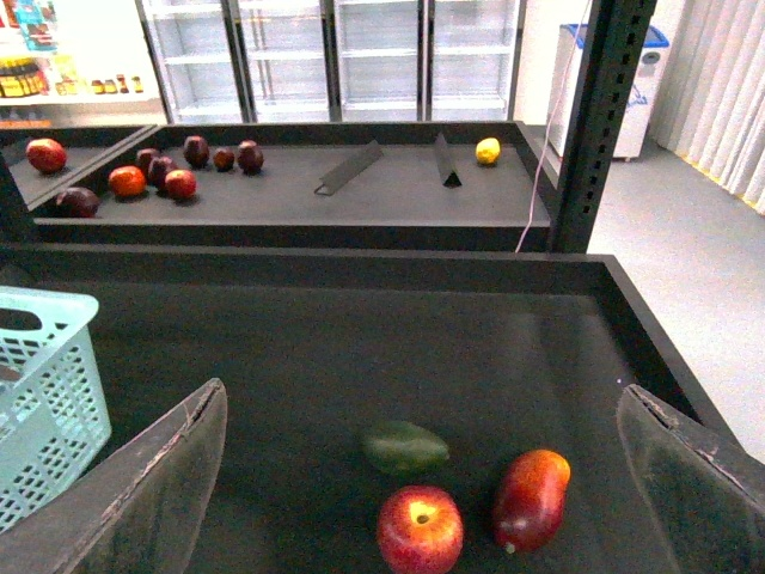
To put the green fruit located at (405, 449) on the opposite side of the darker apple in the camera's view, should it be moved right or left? right
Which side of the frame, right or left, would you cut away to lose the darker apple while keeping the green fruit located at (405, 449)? right
